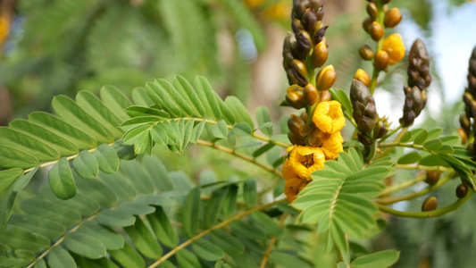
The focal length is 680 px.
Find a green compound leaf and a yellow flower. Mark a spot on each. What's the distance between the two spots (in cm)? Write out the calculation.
Green compound leaf: at (344, 195), depth: about 48.1 cm
Yellow flower: at (329, 117), depth: about 51.0 cm
Difference in the image plane: about 5.6 cm
Depth difference = 51.0 - 48.1 = 2.9 cm
Distance = sqrt(difference in the image plane^2 + depth difference^2) = sqrt(5.6^2 + 2.9^2) = 6.3 cm
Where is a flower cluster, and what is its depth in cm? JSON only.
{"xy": [315, 152], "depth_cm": 51.7}
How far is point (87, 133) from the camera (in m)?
0.565
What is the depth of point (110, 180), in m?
0.659
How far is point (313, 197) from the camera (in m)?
0.474
